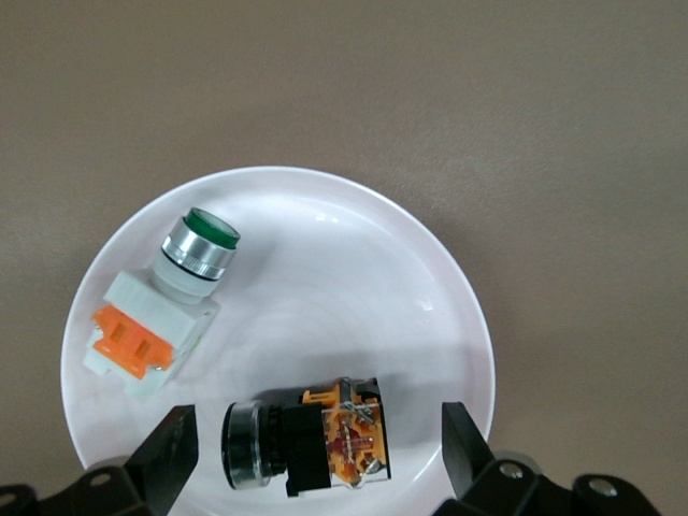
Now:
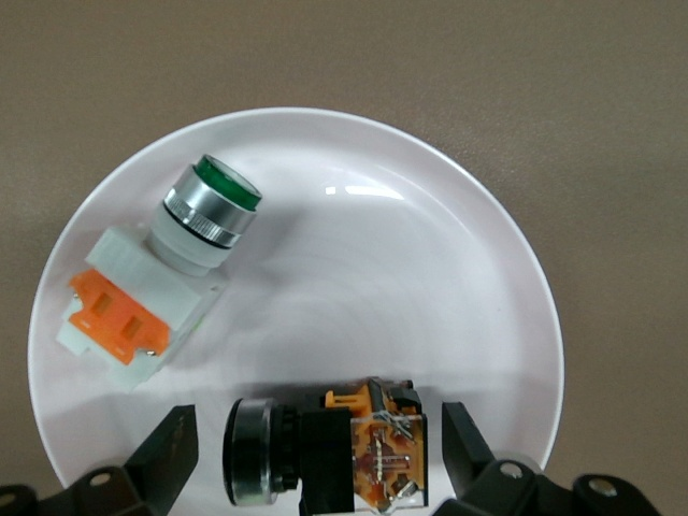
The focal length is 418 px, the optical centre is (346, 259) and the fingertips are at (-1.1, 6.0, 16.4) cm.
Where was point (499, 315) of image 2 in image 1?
[442, 318]
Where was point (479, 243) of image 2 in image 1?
[420, 261]
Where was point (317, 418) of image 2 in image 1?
[296, 412]
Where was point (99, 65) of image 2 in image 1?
[104, 141]
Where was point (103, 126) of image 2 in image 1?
[111, 189]
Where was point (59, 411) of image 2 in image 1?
[88, 424]
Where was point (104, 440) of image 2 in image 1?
[126, 446]
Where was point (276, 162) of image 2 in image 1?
[252, 207]
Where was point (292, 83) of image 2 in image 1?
[259, 143]
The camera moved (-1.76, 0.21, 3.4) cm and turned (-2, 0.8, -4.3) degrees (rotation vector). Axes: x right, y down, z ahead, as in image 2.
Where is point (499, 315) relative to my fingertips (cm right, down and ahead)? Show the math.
Match in image 1: (442, 318)
Lens distortion: small
With the camera's turn undone = (442, 318) rotated by (2, -0.8, 4.3) degrees = (431, 310)
Disparity in x = 431 − 499 = -68 px
Pixels from centre = 431 − 346 = 85 px
Depth = (focal length × move right − pixels from centre × move ahead) / disparity = (418 × (-1.76) − 85 × 3.4) / (-68) = (-735.68 − 289) / (-68) = -1024.68 / (-68) = 15.1 cm
Right of the camera = (x − centre x) × depth / focal length = (499 − 346) × 15.1 / 418 = 5.5 cm
Down from the camera = (y − centre y) × depth / focal length = (315 − 259) × 15.1 / 418 = 2.0 cm
Offset = (right, down, depth) − fingertips = (5.5, 2.0, 15.1) − (-1.1, 6.0, 16.4) = (6.6, -4.0, -1.3) cm
Would the fingertips close on that exact spot? no
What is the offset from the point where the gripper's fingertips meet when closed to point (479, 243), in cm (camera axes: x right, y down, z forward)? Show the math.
Match in image 1: (420, 261)
Lens distortion: small
With the camera's turn undone = (420, 261) rotated by (2, -0.8, 4.3) degrees = (414, 252)
Disparity in x = 414 − 479 = -65 px
Pixels from centre = 414 − 346 = 68 px
Depth = (focal length × move right − pixels from centre × move ahead) / disparity = (418 × (-1.76) − 68 × 3.4) / (-65) = (-735.68 − 231.2) / (-65) = -966.88 / (-65) = 14.9 cm
Right of the camera = (x − centre x) × depth / focal length = (479 − 346) × 14.9 / 418 = 4.7 cm
Down from the camera = (y − centre y) × depth / focal length = (243 − 259) × 14.9 / 418 = -0.6 cm
Offset = (right, down, depth) − fingertips = (4.7, -0.6, 14.9) − (-1.1, 6.0, 16.4) = (5.8, -6.6, -1.5) cm
Would the fingertips close on that exact spot? no
